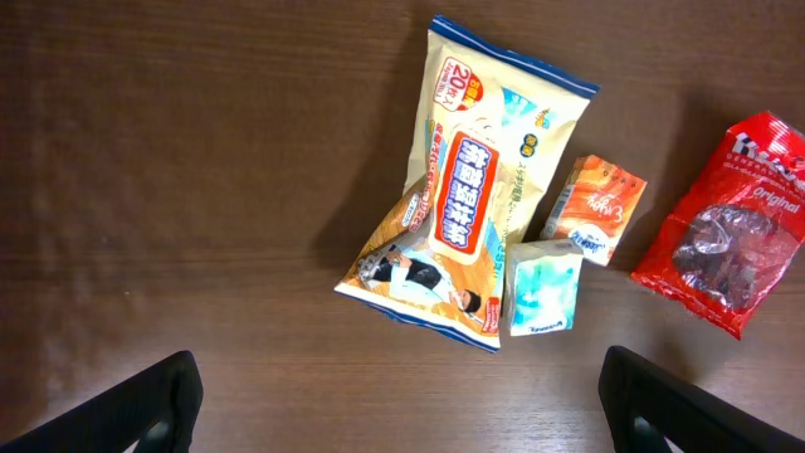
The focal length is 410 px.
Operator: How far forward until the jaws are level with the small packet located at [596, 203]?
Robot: That'd be 22 cm.
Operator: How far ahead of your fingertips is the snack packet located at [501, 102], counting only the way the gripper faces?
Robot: About 24 cm, forward only.
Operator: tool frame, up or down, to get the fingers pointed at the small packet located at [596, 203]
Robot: Move the gripper down.
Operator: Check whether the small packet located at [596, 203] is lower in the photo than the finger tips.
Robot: No.
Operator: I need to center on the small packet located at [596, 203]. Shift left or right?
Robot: My answer: right.
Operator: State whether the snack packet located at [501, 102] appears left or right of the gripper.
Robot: Right, as far as I can tell.
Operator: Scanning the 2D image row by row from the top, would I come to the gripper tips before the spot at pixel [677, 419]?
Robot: Yes.
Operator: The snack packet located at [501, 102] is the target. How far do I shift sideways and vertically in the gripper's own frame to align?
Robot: You'd move 7 cm right and 2 cm up.
